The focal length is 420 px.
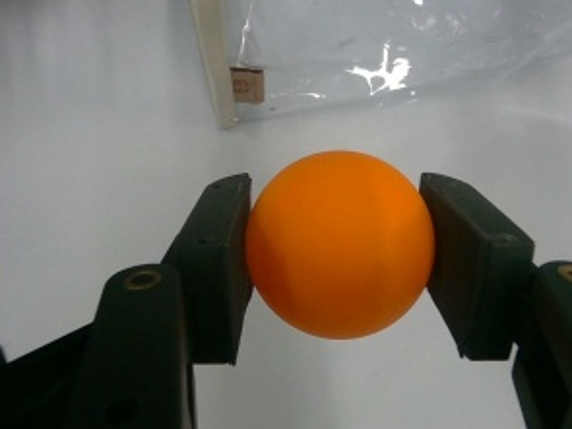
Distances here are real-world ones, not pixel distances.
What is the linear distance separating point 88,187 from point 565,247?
29.6 centimetres

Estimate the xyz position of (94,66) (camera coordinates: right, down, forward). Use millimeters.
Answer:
(-128, -99, 287)

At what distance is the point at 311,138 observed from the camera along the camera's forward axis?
26.5 cm

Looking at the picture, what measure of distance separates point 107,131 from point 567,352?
281mm

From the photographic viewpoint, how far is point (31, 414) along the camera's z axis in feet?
0.214

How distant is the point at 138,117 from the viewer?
27.9 cm

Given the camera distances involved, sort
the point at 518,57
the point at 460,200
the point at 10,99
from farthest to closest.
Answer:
the point at 10,99
the point at 518,57
the point at 460,200

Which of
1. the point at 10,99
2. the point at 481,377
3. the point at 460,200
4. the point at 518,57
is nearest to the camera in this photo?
the point at 460,200

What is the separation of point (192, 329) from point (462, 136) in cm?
22.6

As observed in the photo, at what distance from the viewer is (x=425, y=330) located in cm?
24.2

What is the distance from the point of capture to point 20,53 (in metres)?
0.294

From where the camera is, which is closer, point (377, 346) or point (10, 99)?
point (377, 346)

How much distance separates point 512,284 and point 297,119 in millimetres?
208

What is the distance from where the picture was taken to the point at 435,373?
0.779 ft

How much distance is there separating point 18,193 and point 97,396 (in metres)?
0.275

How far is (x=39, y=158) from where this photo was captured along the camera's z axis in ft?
0.924

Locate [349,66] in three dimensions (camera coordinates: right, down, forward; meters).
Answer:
(0.041, -0.094, 0.268)

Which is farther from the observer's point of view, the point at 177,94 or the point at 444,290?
the point at 177,94

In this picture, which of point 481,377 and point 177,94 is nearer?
point 481,377

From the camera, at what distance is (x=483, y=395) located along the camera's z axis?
0.765 feet

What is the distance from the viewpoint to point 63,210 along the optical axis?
27.5cm

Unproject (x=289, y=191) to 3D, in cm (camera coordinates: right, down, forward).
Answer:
(0.1, -0.5, 9.4)

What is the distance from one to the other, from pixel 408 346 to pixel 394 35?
193 mm
